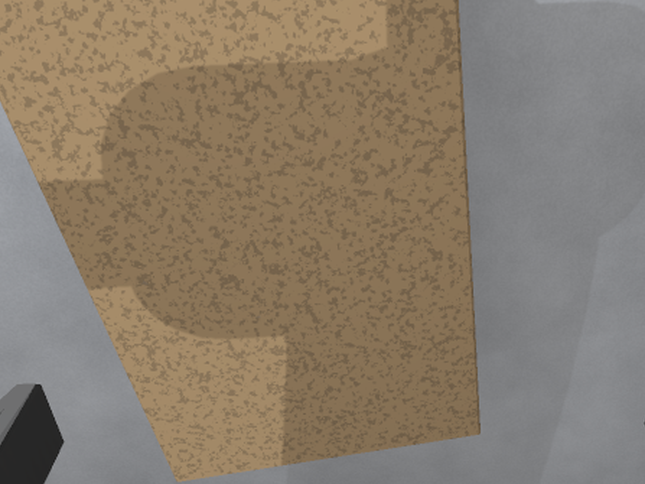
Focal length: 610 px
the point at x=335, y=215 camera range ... 142 millimeters
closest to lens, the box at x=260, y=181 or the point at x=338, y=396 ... The box at x=260, y=181
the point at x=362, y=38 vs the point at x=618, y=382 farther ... The point at x=618, y=382
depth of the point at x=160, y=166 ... 135 millimeters
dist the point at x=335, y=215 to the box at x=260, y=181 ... 19 millimeters
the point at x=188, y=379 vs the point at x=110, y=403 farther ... The point at x=110, y=403
